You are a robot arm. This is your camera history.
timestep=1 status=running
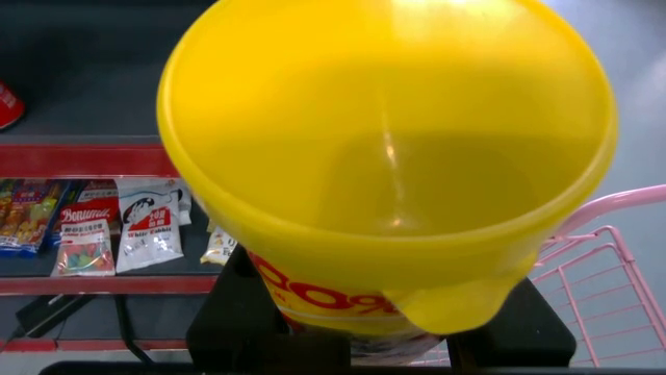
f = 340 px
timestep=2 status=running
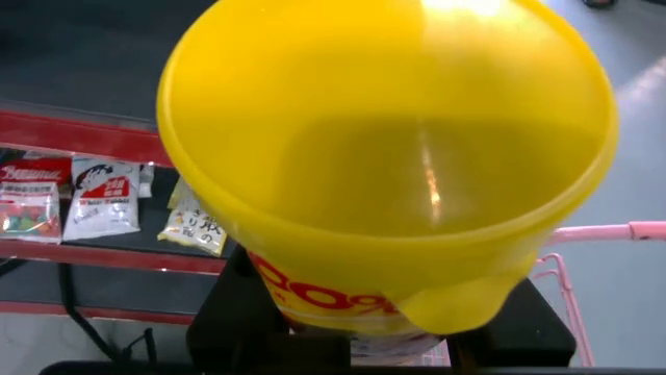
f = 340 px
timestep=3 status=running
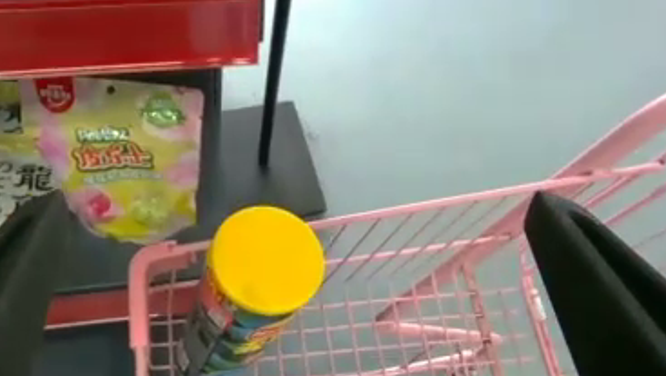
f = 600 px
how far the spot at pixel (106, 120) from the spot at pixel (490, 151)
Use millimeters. 1141 millimeters
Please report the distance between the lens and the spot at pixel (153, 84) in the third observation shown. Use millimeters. 521 millimeters
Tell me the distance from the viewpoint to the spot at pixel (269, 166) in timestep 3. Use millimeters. 1259 millimeters
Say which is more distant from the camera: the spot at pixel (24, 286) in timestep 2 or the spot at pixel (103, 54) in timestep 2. the spot at pixel (24, 286) in timestep 2
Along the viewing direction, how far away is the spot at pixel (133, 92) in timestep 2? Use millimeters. 351 millimeters
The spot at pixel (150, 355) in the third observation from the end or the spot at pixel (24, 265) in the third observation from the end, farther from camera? the spot at pixel (150, 355) in the third observation from the end
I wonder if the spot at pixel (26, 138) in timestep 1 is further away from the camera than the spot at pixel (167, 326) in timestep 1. no
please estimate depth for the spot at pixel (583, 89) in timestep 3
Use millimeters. 1642 millimeters
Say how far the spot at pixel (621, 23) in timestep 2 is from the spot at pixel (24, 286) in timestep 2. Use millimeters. 4022 millimeters
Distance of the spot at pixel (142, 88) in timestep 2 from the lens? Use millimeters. 356 millimeters
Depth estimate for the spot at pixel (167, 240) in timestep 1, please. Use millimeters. 719 millimeters
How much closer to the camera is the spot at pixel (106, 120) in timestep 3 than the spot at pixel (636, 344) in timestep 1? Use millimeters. 598 millimeters
